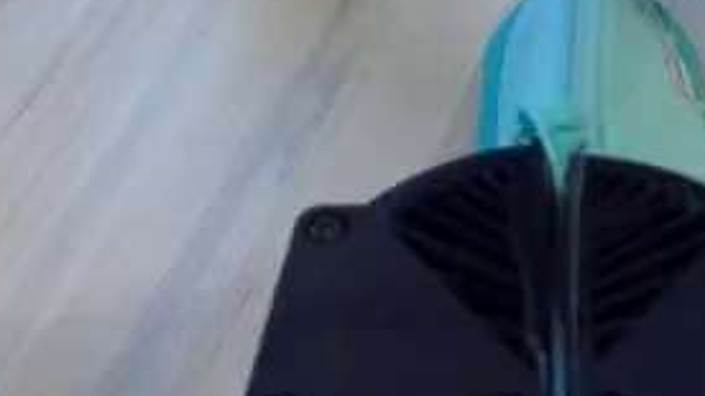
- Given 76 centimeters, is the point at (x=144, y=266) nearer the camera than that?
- Yes.
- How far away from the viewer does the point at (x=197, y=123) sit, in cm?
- Depth: 36.8 centimeters.
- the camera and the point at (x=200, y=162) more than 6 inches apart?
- Yes.
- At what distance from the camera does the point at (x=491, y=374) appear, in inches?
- I'd estimate 4.8 inches.
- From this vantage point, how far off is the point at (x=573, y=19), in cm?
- 22.2 centimeters, roughly.
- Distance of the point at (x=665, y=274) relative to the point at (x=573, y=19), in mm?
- The distance is about 102 millimeters.
